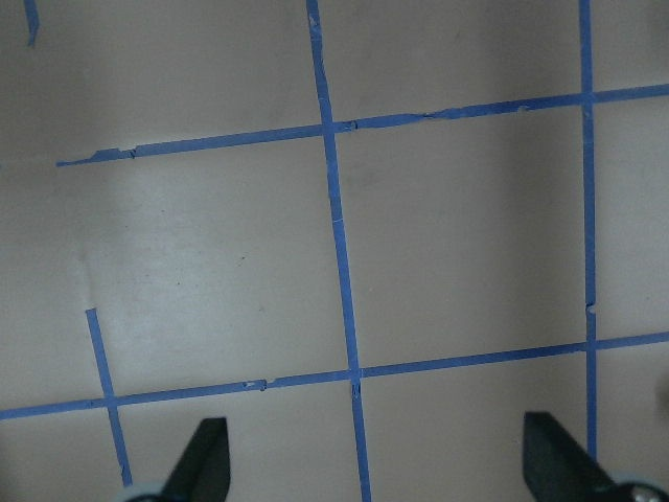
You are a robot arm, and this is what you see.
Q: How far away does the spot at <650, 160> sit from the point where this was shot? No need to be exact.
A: 453 millimetres
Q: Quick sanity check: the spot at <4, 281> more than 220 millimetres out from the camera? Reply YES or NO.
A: YES
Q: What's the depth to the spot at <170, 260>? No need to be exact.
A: 459 millimetres
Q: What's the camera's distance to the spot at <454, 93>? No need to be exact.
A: 437 millimetres
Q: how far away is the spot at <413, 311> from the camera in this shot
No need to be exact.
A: 475 millimetres
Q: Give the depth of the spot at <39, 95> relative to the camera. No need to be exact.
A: 427 millimetres
